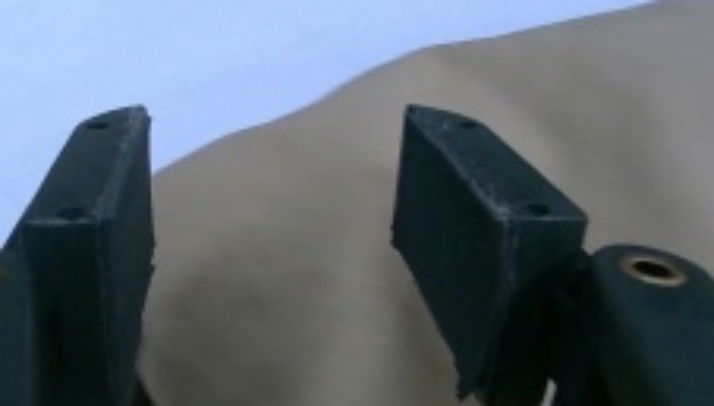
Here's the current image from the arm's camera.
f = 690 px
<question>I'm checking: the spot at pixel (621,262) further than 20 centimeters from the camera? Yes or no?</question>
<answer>no</answer>
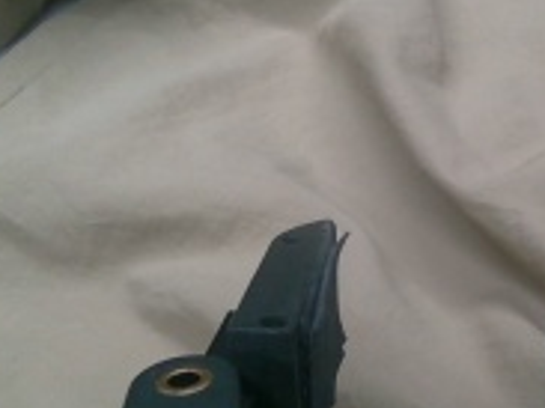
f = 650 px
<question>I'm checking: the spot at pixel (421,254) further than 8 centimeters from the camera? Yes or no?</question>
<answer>yes</answer>
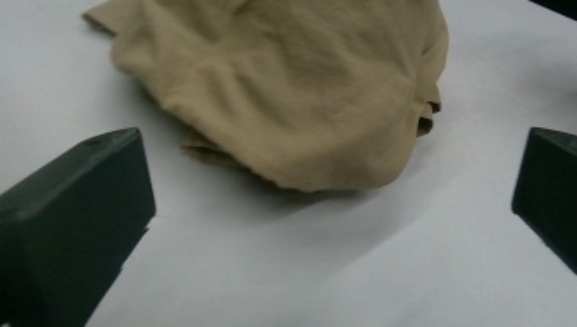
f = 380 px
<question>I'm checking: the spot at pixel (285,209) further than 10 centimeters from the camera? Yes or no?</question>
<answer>yes</answer>
